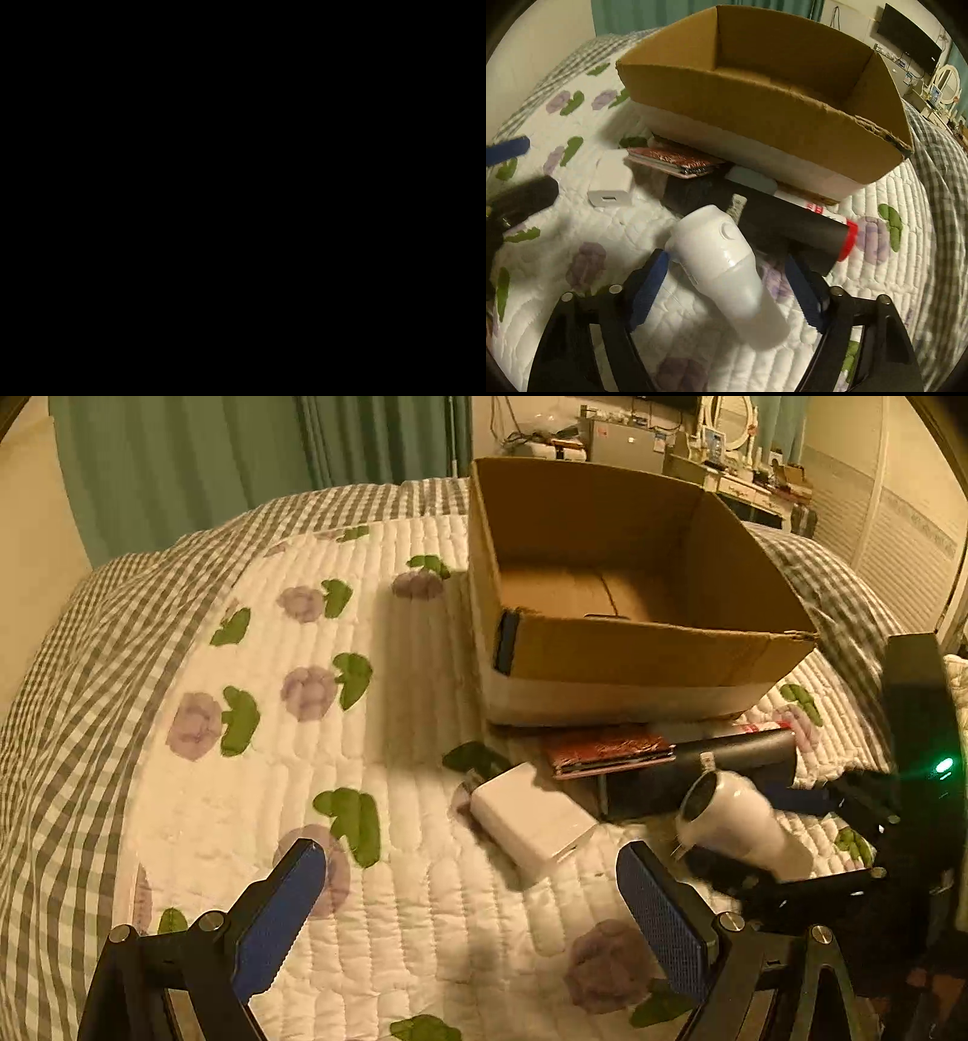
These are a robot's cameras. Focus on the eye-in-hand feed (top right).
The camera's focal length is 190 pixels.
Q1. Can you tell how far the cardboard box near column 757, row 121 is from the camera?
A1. Roughly 10.2 cm from the viewpoint.

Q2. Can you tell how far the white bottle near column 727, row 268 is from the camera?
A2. Roughly 9.2 cm from the viewpoint.

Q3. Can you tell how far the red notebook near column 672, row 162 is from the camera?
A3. Roughly 12.3 cm from the viewpoint.

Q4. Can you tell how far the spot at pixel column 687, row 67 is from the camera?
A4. Roughly 8.3 cm from the viewpoint.

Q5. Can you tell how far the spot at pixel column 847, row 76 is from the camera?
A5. Roughly 17.0 cm from the viewpoint.

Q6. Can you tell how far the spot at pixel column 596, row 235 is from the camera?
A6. Roughly 12.5 cm from the viewpoint.

